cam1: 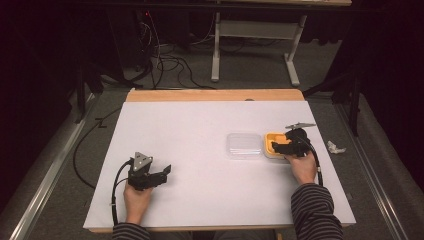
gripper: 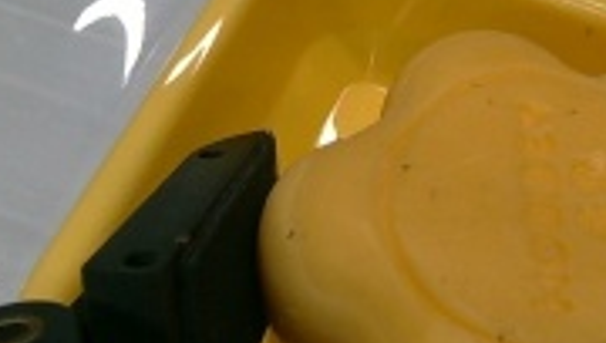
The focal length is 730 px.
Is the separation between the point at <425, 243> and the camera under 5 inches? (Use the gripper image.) yes
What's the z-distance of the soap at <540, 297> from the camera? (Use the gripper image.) 2.5 inches
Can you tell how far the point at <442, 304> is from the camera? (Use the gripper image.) 2.5 inches
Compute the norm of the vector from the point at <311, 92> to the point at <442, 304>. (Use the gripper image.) 2.9 inches
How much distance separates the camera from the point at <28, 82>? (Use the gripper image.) 6.3 inches
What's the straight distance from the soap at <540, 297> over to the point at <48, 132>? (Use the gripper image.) 4.6 inches
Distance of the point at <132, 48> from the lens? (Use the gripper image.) 6.3 inches
